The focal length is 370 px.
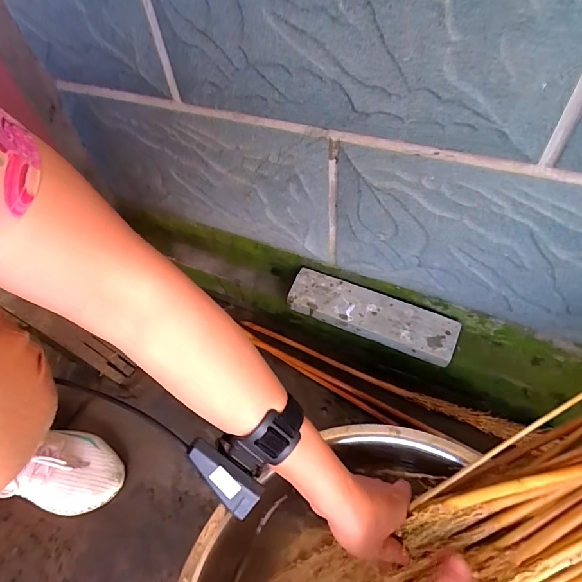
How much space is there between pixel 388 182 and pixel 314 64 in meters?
0.138

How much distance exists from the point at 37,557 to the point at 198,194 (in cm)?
52.9

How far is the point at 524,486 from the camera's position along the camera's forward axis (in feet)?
0.991

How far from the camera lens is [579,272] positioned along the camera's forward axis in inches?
14.63

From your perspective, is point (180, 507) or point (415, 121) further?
point (180, 507)

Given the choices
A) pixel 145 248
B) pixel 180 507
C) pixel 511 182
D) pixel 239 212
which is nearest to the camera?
pixel 145 248

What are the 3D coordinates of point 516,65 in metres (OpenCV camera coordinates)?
(0.168, -0.168, 0.277)

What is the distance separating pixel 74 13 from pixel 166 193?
0.253 m

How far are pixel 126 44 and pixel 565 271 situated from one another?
54.6 cm

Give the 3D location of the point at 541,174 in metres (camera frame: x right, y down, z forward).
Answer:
(0.224, -0.104, 0.332)

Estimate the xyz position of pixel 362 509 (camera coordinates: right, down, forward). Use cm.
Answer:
(6.2, 19.0, 32.3)

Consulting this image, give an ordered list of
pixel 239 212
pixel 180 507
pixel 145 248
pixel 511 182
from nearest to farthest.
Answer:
pixel 145 248 < pixel 511 182 < pixel 180 507 < pixel 239 212

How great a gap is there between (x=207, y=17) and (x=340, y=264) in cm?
33.4

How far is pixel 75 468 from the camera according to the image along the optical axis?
490 millimetres

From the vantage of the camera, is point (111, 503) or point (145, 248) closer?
point (145, 248)

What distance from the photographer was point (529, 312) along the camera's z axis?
1.444 feet

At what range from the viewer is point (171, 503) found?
0.491 m

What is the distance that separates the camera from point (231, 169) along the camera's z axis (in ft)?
1.665

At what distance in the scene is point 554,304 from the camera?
41.4cm

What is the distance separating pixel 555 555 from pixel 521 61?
1.214 feet

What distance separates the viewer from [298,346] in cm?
62.8

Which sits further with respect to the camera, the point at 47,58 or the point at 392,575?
the point at 47,58

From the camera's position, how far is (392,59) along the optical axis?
317 millimetres
